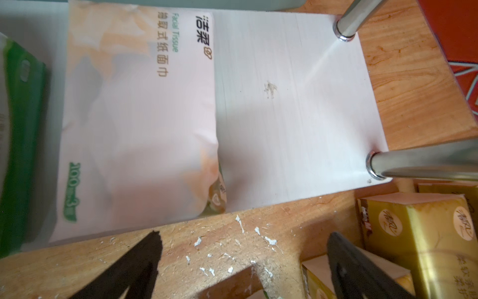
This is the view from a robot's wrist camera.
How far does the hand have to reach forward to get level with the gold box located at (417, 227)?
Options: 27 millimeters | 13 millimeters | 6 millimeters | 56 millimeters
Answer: 56 millimeters
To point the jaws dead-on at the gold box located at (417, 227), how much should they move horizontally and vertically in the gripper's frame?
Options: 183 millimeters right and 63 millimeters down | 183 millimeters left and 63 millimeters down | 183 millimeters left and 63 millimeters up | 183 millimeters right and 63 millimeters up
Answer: 183 millimeters right and 63 millimeters down
